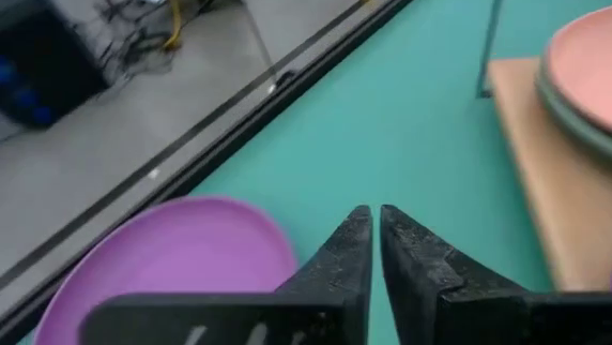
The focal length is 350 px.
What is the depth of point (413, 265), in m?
0.071
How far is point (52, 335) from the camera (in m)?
0.243
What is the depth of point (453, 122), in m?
0.375
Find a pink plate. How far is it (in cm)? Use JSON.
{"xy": [203, 245], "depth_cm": 29.7}
